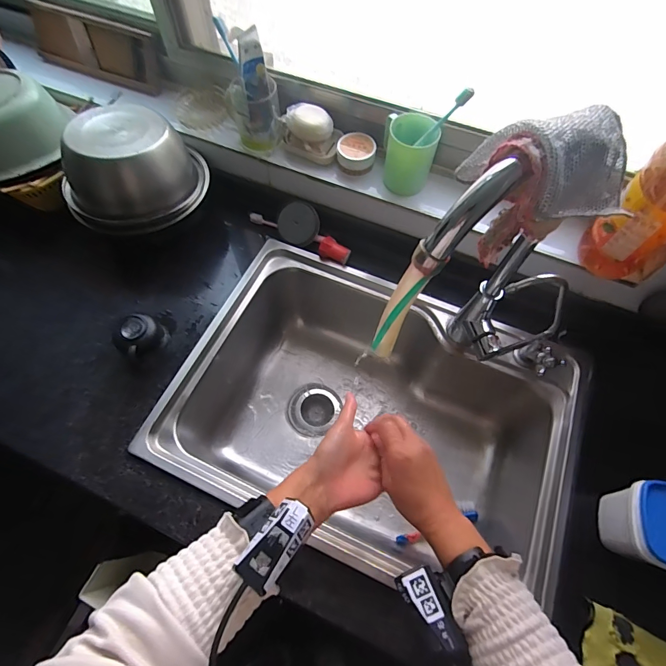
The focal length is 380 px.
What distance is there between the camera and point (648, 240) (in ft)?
1.664

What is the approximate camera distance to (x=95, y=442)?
1.859ft

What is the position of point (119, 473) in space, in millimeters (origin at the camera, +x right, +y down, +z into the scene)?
(-309, 204, 556)

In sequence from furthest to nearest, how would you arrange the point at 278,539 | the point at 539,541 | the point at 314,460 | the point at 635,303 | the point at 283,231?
1. the point at 283,231
2. the point at 635,303
3. the point at 539,541
4. the point at 314,460
5. the point at 278,539

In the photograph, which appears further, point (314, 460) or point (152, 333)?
point (152, 333)

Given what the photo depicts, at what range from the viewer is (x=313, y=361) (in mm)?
859

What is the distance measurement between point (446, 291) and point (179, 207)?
0.513 meters

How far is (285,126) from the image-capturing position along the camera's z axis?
2.238 ft

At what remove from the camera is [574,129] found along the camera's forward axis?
0.889ft

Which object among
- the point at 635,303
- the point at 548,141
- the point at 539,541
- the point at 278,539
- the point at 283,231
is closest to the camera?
the point at 548,141

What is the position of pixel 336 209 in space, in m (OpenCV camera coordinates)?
(0.007, -0.234, 0.724)

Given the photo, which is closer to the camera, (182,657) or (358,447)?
(182,657)

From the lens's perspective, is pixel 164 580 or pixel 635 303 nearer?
pixel 164 580

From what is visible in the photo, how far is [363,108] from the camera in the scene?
2.274 feet

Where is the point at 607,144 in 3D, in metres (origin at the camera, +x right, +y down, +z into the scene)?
(0.205, -0.141, 0.287)

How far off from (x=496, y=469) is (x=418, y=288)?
1.813 ft

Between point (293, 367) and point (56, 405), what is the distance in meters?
0.428

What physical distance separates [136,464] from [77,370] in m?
0.195

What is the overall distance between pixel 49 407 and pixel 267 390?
0.388 meters

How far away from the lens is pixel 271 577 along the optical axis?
298 millimetres

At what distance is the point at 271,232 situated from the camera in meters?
0.773

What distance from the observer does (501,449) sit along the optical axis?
0.749 meters

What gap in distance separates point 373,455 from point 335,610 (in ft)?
0.748
